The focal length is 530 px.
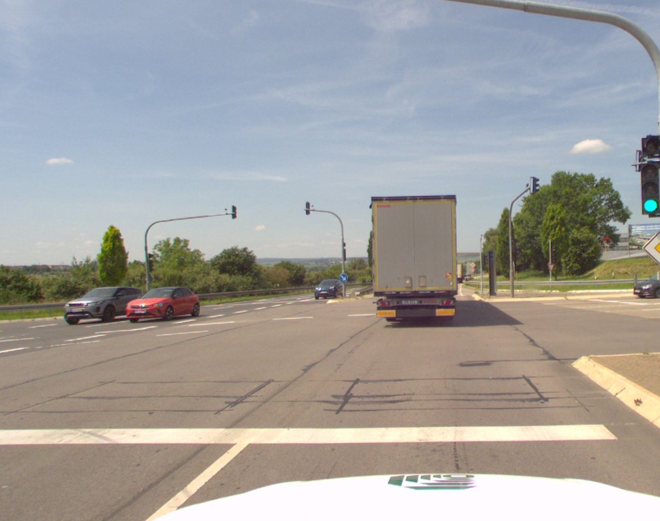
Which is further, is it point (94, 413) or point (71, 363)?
point (71, 363)

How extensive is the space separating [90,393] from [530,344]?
8263 millimetres

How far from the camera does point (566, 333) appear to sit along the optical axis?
42.4ft

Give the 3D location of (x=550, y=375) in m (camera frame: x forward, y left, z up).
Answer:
(7.40, -3.30, -1.71)

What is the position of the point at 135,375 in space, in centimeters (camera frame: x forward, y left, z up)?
(948, 311, -190)

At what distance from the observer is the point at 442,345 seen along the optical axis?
37.9 feet

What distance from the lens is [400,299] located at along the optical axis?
17.9 m

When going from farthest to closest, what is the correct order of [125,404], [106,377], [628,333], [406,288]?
1. [406,288]
2. [628,333]
3. [106,377]
4. [125,404]

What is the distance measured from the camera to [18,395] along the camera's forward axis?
8.09 metres

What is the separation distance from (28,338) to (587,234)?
5300 cm

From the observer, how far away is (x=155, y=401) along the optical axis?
7.31 m

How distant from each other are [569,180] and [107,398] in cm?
6632

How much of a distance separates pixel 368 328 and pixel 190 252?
219 ft

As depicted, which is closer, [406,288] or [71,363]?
[71,363]

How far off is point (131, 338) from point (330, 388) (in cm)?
1049

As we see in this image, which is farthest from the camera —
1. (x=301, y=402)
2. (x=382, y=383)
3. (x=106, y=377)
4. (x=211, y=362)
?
(x=211, y=362)

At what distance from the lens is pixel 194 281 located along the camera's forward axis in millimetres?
57439

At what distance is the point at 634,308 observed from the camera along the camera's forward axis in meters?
22.1

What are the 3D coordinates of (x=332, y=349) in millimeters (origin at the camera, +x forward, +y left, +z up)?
(11672, -136, -1926)

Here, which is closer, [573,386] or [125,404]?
[573,386]

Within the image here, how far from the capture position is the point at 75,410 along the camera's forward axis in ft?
23.2

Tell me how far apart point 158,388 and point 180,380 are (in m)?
0.59

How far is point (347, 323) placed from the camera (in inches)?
716
